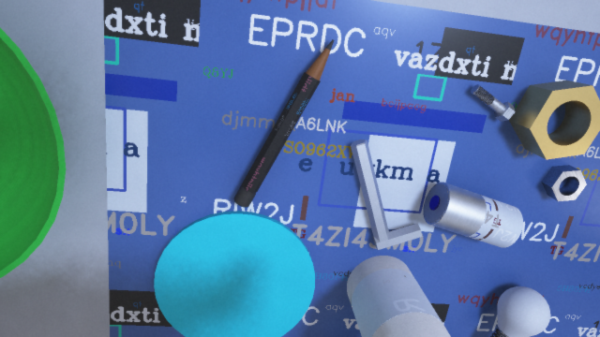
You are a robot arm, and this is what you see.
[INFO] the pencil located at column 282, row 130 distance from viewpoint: 22.9 cm
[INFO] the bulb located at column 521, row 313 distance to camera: 26.6 cm
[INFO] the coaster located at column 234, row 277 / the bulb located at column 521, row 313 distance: 17.9 cm
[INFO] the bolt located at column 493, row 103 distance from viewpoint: 23.8 cm
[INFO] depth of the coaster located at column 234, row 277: 26.2 cm
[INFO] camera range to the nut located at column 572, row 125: 24.6 cm
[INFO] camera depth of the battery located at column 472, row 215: 24.0 cm
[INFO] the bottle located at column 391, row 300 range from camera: 23.1 cm
